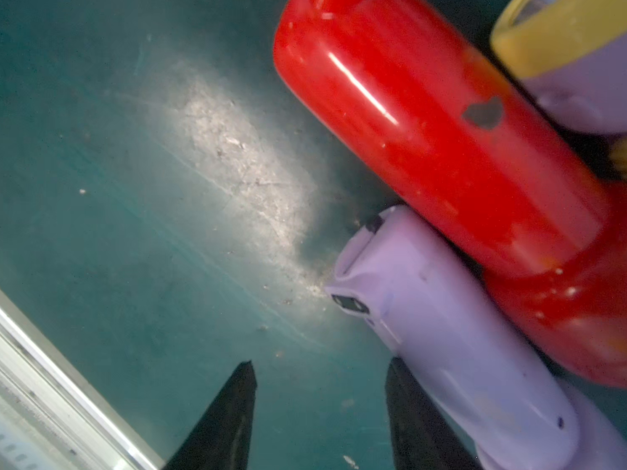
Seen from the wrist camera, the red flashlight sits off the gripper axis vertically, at 50 mm up.
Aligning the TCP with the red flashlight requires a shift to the right.
